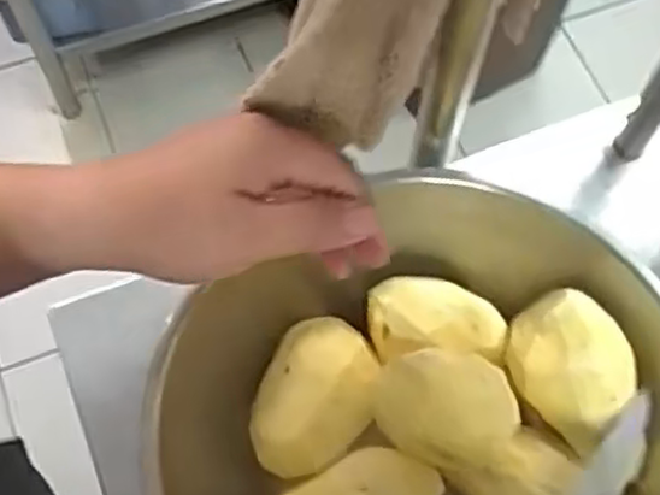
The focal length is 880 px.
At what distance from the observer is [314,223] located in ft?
1.27

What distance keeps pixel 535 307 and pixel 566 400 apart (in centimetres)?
6.6

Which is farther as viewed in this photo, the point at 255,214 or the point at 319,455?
the point at 319,455

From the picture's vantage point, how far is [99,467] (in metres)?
0.56

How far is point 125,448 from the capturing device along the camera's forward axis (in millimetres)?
561

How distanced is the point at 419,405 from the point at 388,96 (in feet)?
0.54

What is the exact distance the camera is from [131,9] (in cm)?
166.2

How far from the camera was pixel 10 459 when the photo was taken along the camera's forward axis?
0.30 m

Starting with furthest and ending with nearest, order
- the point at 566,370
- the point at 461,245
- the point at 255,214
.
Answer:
the point at 461,245 > the point at 566,370 > the point at 255,214

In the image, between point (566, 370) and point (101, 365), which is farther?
point (101, 365)

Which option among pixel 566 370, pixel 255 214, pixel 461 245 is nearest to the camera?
pixel 255 214

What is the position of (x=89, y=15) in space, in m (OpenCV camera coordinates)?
(-0.450, -0.433, 1.634)

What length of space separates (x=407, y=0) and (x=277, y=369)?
252mm

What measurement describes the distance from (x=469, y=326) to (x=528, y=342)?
0.118 feet

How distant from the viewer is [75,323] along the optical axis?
0.60m

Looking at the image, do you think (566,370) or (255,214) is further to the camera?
(566,370)

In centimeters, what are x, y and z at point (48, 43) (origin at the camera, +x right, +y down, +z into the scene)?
(-52.7, -38.0, 163.0)

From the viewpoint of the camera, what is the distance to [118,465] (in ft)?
1.82

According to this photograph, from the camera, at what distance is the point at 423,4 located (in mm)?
377

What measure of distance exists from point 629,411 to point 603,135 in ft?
0.88

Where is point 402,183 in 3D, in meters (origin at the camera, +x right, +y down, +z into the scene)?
(0.044, -0.039, 0.543)

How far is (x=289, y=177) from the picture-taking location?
1.298 feet

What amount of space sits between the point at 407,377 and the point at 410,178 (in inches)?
5.00
